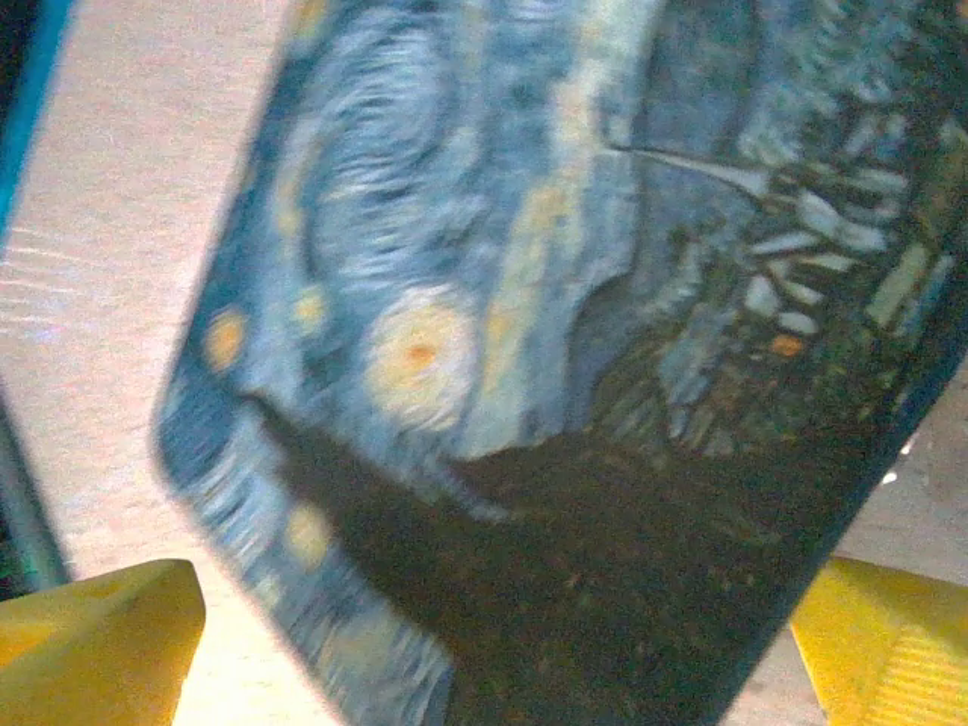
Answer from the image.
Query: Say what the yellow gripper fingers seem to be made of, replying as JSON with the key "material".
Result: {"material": "plastic"}
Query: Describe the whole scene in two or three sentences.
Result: A flat object with rounded corners, printed with a swirling blue and yellow night-sky painting in the style of Van Gogh's The Starry Night, fills most of the view. It lies at an angle over a pale surface, with two yellow gripper fingers at the lower left and lower right. A dark and blue object is partly visible along the left edge.
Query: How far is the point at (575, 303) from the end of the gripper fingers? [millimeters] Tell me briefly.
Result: 47 millimeters from the fingertips.
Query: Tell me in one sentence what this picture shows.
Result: It shows a close-up of a flat, round-cornered object decorated with a Starry Night-style painting, with yellow gripper fingers near it.
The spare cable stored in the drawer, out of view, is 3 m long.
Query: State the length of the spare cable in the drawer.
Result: 3 m
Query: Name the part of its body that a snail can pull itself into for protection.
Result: A snail can pull itself into its shell for protection.
